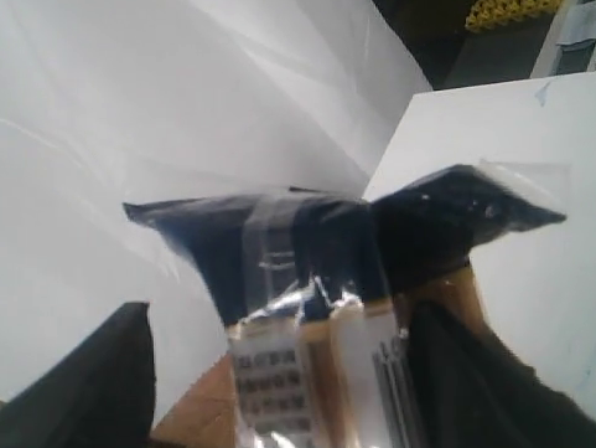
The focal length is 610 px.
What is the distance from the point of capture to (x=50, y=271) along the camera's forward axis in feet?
1.656

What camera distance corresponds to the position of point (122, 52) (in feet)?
1.751

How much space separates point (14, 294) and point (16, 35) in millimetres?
207

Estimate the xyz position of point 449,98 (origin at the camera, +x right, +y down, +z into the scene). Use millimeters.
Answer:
(173, -144, 699)

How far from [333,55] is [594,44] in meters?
1.148

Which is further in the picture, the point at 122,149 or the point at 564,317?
the point at 122,149

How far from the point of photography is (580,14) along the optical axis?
165.3 cm

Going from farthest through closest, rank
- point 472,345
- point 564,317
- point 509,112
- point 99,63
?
point 509,112 → point 99,63 → point 564,317 → point 472,345

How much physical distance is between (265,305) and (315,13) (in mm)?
634

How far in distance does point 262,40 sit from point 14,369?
39.3 centimetres

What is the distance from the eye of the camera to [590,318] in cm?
44.4

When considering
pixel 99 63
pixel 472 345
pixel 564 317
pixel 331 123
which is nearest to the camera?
pixel 472 345

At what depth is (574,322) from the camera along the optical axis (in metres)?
0.449

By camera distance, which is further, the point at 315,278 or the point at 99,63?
the point at 99,63

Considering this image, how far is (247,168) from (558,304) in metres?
0.324

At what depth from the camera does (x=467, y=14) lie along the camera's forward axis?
202.1 cm

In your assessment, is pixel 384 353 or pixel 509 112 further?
pixel 509 112

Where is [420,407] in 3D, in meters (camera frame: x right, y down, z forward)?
(0.021, 0.031, 0.107)

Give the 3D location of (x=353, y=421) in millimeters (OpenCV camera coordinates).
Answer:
(9, 30, 97)

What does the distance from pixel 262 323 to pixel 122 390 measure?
0.024m

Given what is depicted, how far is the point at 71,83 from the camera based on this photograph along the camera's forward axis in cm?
50.5

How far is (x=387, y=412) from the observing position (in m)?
0.097

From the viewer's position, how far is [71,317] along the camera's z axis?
51.9cm
